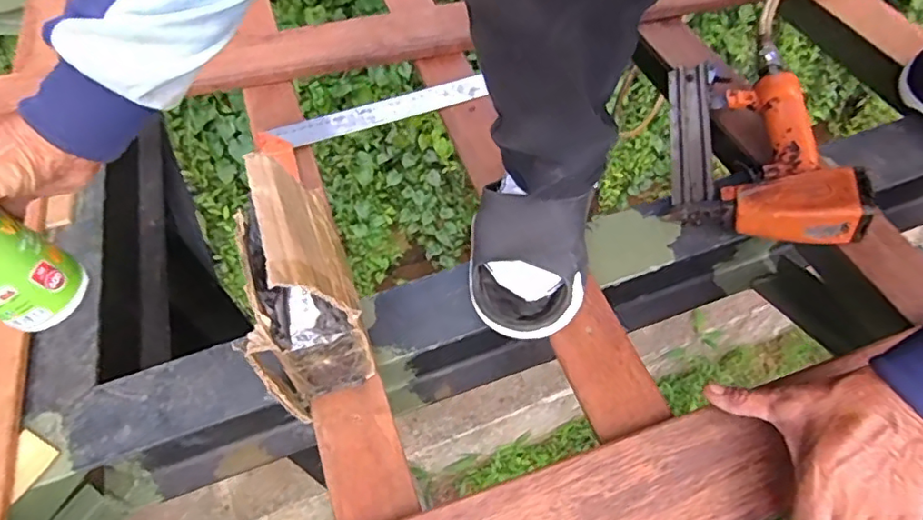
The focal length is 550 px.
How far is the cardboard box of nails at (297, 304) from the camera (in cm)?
43.9
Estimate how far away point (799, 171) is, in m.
0.548
